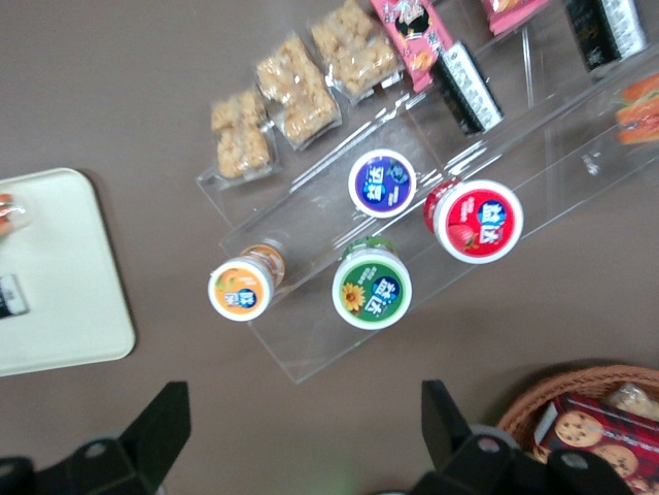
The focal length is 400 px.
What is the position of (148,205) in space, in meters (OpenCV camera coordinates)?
(-0.241, -0.055, 0.514)

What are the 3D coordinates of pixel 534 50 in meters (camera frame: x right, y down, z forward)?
(0.226, -0.223, 0.442)

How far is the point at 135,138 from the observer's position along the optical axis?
49.9 cm

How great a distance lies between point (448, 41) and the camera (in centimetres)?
39.0

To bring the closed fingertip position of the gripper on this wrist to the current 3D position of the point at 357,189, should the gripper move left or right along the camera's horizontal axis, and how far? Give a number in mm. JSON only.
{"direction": "right", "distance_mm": 29}

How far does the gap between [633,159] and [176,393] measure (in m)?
0.54

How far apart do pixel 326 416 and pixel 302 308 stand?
0.16 metres

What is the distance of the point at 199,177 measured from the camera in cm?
50.1

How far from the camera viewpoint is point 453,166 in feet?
1.55

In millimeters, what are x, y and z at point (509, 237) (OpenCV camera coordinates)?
(113, -7, 256)

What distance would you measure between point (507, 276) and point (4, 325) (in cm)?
69.3

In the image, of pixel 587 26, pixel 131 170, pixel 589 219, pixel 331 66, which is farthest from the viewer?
pixel 131 170

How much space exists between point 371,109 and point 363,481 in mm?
506

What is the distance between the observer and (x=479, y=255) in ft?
0.85

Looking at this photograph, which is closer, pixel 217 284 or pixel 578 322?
pixel 217 284

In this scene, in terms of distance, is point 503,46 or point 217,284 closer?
point 217,284

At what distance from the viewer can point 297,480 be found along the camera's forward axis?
57.4cm

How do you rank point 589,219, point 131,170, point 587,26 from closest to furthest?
1. point 587,26
2. point 589,219
3. point 131,170

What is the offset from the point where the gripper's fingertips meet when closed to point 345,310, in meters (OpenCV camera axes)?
(0.018, -0.010, 0.121)

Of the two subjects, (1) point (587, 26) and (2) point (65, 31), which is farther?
(2) point (65, 31)

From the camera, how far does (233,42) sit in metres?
0.47

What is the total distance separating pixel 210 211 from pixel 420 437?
0.42 metres

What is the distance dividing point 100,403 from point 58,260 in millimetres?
218

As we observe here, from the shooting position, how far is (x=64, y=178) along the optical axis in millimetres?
513

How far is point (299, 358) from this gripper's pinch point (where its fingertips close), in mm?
394

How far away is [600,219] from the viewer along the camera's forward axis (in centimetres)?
47.1

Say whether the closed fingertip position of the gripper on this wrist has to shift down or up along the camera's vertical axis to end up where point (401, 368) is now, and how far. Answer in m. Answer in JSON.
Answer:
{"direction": "down", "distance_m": 0.107}
